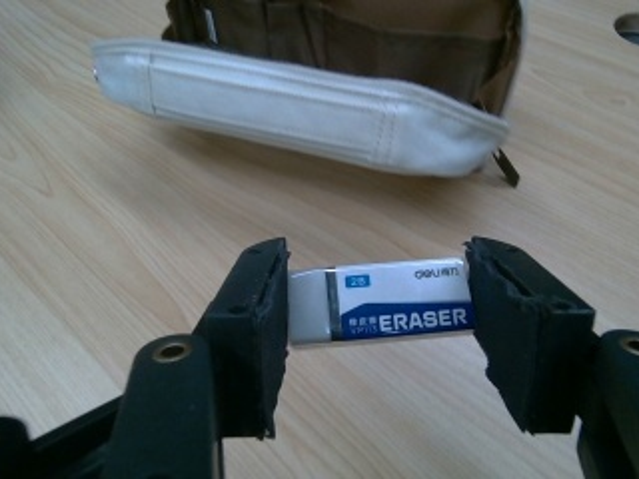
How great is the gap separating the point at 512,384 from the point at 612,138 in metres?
0.264

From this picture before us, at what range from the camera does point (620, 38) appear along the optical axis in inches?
12.83

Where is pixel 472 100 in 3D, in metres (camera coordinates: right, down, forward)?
(0.085, -0.078, 0.238)

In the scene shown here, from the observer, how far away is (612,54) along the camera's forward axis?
1.035 feet

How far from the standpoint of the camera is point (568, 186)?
0.251m

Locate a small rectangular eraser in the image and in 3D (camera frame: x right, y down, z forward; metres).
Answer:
(380,306), at (0.013, 0.014, 0.090)

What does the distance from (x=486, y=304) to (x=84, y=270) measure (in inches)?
9.04

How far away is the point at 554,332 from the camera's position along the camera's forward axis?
65mm

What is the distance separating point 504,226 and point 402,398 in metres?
0.113

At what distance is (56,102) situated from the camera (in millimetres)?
329

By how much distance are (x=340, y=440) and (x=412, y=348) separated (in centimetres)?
5.3

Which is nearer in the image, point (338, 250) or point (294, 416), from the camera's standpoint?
point (294, 416)

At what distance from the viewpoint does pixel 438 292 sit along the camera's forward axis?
0.091 metres

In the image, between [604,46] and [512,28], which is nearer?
[512,28]

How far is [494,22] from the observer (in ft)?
0.731

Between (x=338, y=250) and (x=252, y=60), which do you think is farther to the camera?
(x=338, y=250)

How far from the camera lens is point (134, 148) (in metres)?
0.296

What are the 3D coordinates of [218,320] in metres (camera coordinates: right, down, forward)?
(-0.016, 0.013, 0.069)
